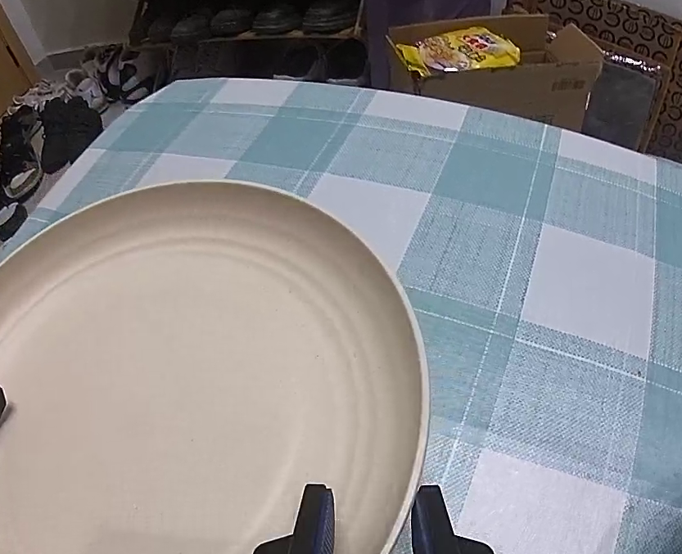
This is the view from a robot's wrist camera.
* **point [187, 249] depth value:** 19 cm
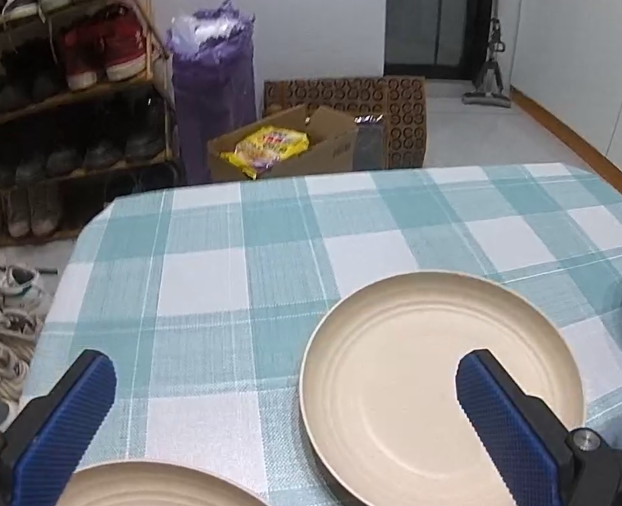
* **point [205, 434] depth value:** 24 cm
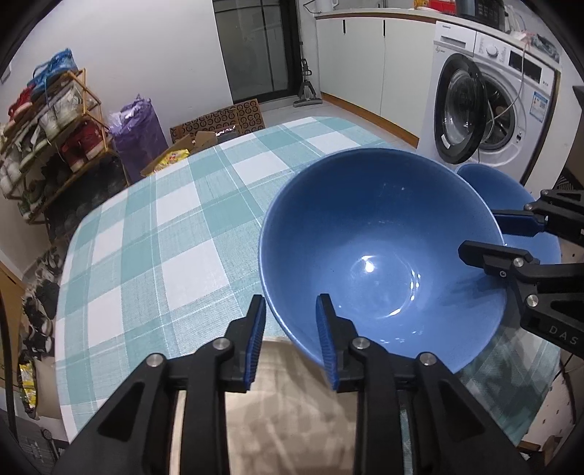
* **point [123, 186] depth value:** 79 cm
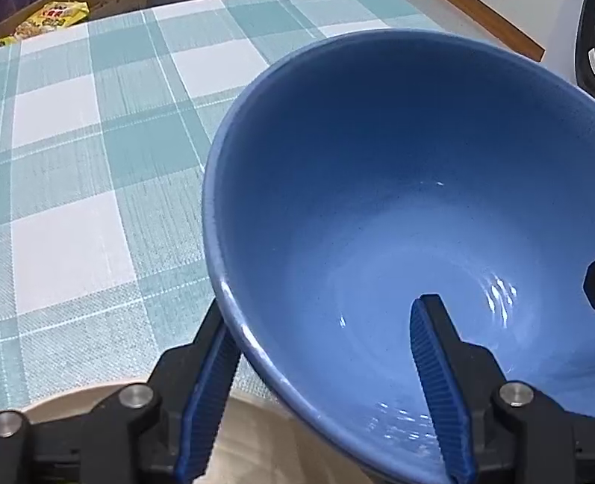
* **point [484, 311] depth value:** 19 cm
